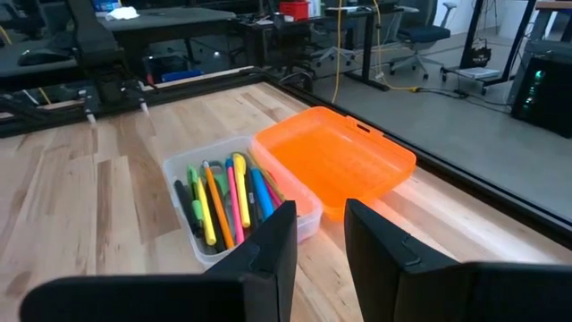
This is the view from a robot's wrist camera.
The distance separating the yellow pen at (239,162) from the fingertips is 30.2 centimeters.
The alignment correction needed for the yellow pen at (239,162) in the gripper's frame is 8.3 centimeters to the left and 8.5 centimeters down.
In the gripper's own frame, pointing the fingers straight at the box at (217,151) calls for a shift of 11.7 centimeters to the left and 7.7 centimeters down.
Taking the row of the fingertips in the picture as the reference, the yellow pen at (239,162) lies above it.
